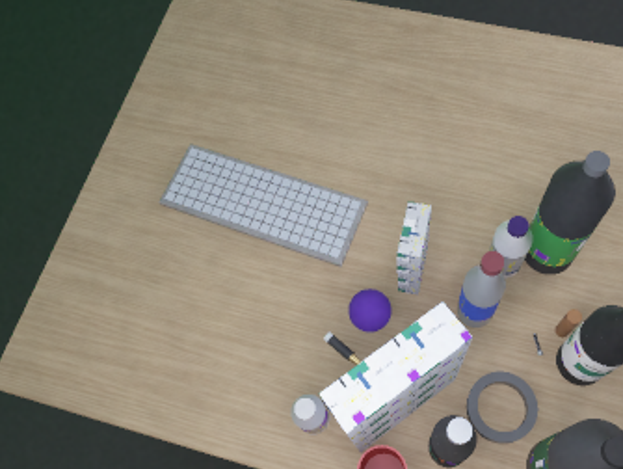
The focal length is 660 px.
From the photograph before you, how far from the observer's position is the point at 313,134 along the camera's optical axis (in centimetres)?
124.0

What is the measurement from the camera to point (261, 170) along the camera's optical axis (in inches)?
47.58

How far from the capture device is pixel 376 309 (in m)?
1.02

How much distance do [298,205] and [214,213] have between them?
150mm

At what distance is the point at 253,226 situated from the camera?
3.816 feet

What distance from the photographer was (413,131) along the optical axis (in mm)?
1216

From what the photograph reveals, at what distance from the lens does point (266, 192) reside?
1189 millimetres

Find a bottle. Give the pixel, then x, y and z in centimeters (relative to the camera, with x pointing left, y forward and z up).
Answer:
(456,438), at (-17.5, 78.0, -24.5)

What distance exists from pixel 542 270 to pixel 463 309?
0.17m

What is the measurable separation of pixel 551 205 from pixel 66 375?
82.2 cm

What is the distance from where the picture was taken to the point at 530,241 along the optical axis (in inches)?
38.77

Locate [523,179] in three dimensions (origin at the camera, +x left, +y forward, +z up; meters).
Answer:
(-0.379, 1.150, 0.098)

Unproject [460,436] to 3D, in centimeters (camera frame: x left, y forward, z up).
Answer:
(-18.0, 78.1, -24.3)

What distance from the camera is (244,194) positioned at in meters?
1.19

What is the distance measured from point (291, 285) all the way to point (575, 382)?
0.49 meters

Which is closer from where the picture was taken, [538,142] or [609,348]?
[609,348]

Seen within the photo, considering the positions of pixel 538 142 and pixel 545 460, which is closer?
pixel 545 460
